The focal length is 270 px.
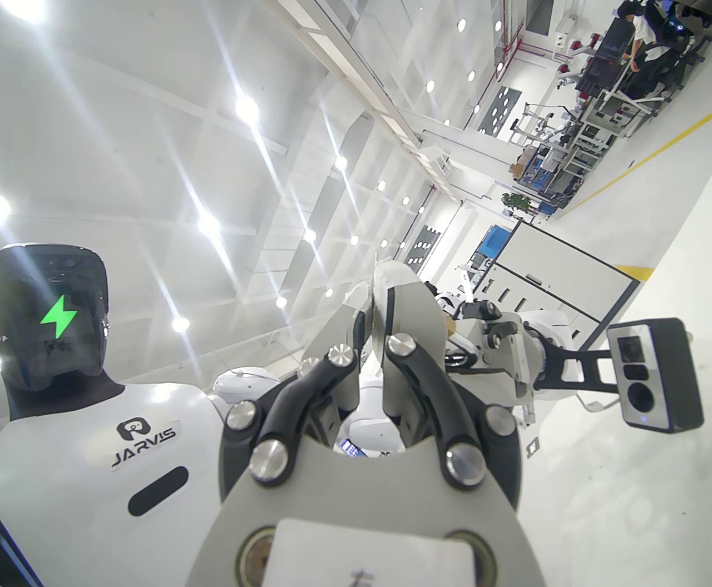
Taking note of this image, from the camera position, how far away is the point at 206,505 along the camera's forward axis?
316mm

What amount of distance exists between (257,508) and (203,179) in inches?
150.18

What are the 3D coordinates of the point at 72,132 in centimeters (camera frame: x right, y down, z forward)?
(-237.9, -118.4, 206.1)

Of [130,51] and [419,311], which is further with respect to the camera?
[130,51]

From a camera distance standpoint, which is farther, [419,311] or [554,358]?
[554,358]

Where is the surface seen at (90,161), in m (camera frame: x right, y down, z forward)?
(-2.408, -1.020, 2.286)

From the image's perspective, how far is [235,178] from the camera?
138.43 inches

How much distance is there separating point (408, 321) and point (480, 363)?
5.88 inches

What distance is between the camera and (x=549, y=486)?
1.239ft

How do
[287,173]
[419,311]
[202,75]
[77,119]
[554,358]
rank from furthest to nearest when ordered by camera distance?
1. [287,173]
2. [202,75]
3. [77,119]
4. [554,358]
5. [419,311]

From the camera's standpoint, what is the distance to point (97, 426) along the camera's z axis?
0.28m

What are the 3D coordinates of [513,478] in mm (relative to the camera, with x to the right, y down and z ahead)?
(40, 52, 63)

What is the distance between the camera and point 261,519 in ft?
0.17

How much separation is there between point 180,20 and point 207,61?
38.9 cm

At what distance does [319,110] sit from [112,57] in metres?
2.32

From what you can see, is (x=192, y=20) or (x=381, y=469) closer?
(x=381, y=469)

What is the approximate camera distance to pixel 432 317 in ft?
0.36

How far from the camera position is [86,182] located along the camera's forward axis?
2.35 meters

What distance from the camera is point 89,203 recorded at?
2447 mm

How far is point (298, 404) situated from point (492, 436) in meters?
0.06

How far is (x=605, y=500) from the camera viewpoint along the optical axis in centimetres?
27.3

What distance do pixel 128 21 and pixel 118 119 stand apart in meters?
0.80

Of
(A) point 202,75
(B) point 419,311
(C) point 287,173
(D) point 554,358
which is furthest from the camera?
(C) point 287,173
